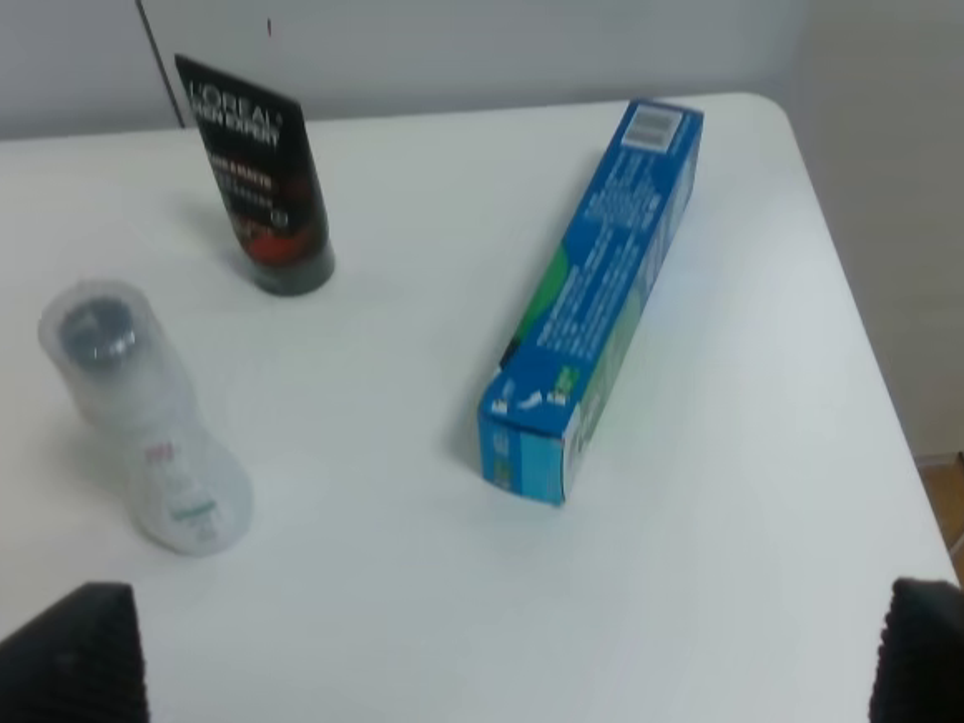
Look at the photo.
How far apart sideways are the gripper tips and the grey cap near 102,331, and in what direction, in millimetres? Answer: left: 136 millimetres
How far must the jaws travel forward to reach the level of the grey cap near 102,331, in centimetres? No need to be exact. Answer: 23 centimetres
